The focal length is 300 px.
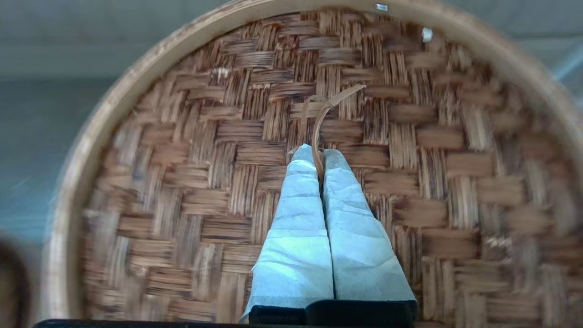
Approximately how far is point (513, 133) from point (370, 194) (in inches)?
3.55

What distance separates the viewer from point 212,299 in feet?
0.498

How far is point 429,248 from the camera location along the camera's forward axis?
5.93 inches

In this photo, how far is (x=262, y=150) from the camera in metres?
0.176

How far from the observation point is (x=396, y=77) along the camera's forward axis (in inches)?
7.27

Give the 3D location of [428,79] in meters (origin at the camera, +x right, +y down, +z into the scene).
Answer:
(0.085, -0.055, 0.182)

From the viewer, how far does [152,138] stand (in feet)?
0.616

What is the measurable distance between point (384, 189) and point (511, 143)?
0.077m

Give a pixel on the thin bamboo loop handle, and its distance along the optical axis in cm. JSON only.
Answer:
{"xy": [320, 115], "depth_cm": 18.0}

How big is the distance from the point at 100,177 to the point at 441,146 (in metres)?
0.205

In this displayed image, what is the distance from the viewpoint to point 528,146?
0.535 ft

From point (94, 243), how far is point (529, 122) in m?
0.259

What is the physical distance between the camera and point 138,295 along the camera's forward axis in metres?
0.156

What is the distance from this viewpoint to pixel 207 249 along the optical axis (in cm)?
16.0

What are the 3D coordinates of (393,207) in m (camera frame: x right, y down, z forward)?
(0.055, 0.021, 0.159)
